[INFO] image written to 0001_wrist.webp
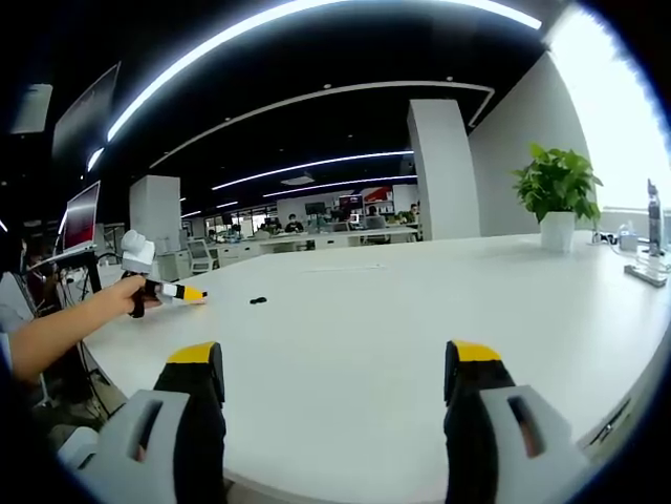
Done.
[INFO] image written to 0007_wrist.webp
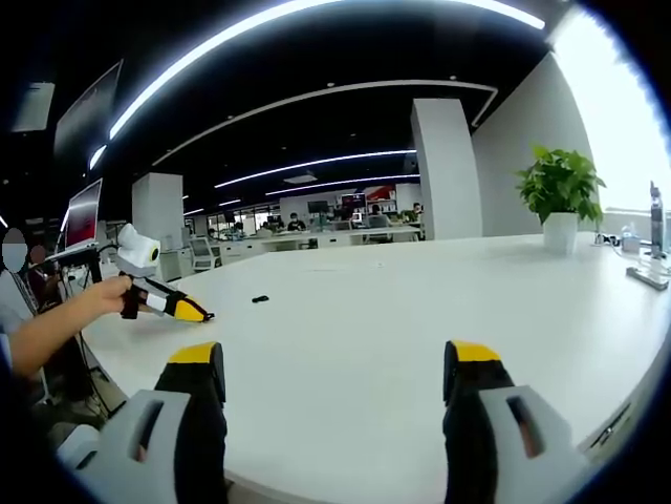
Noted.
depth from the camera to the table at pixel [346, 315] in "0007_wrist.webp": 1ft.
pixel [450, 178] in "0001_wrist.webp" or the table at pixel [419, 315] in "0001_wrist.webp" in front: The table at pixel [419, 315] in "0001_wrist.webp".
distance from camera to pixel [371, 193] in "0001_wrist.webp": 16ft.
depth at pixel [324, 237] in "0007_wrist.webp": 10ft.
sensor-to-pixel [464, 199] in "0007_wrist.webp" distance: 8ft.
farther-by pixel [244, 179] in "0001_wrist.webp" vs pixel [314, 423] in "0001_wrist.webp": 16ft.
